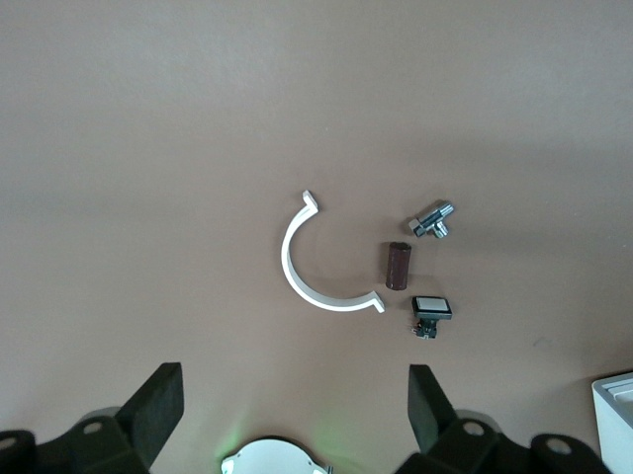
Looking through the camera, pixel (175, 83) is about 47.1 centimetres away.
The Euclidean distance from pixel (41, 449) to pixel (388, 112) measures 45.4 centimetres.
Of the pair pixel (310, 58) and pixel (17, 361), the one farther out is pixel (17, 361).
